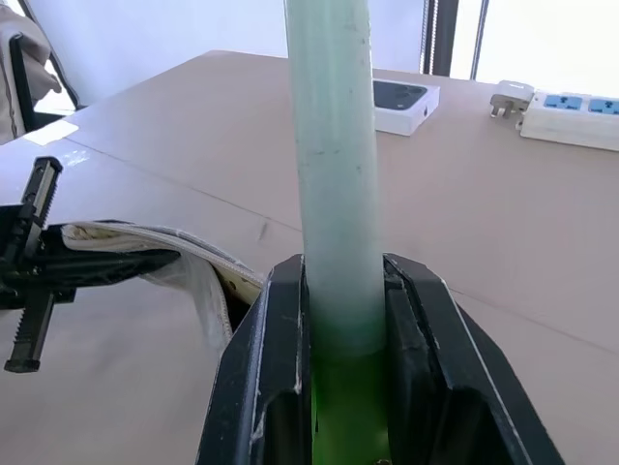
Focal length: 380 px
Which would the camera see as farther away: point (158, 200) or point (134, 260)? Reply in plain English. Point (158, 200) is the farther one.
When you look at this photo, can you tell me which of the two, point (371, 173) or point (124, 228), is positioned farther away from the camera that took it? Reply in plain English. Probably point (124, 228).
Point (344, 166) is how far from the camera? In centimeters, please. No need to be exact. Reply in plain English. Point (344, 166) sits about 7cm away.
